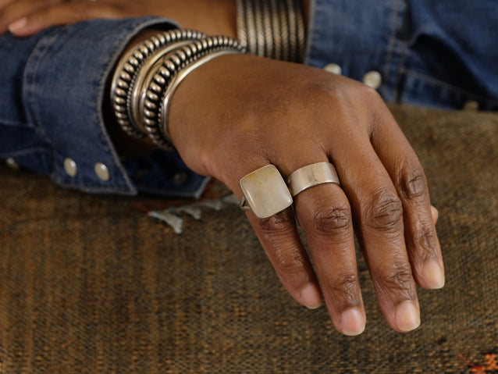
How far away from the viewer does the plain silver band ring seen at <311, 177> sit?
0.310 metres

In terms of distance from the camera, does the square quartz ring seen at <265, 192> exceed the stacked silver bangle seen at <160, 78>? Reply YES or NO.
NO

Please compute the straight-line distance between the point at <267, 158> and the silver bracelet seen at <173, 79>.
0.079 metres

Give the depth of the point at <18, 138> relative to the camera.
0.445 metres

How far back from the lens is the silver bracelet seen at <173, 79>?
0.371 metres

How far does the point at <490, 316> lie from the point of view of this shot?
0.356 metres

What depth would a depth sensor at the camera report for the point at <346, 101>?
0.331 metres

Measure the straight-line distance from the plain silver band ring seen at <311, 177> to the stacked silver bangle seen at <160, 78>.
0.103 metres

